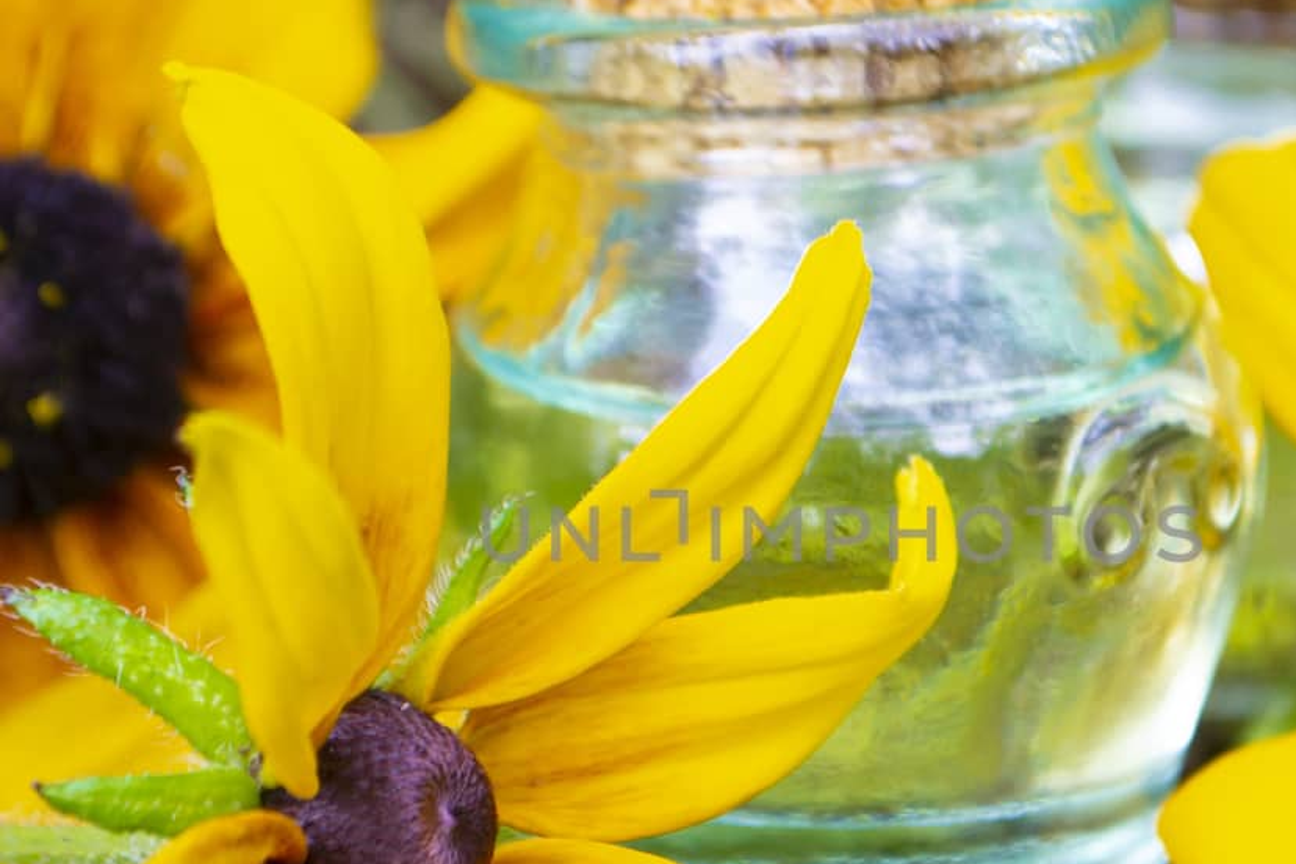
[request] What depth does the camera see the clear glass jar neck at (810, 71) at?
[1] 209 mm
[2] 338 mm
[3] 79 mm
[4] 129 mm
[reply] [1]
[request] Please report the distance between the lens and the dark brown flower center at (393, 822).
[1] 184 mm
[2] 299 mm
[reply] [1]
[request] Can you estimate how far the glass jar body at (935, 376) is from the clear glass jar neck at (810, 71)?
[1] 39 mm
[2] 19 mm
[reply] [2]
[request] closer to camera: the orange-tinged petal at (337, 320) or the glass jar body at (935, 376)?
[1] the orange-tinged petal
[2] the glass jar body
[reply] [1]
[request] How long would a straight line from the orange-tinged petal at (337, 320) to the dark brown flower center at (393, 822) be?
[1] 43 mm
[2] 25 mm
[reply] [2]
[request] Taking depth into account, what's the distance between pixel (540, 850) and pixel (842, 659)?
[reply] 19 mm
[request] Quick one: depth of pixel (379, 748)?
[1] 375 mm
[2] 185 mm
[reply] [2]
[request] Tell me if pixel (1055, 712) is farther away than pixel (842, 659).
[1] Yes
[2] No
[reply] [1]
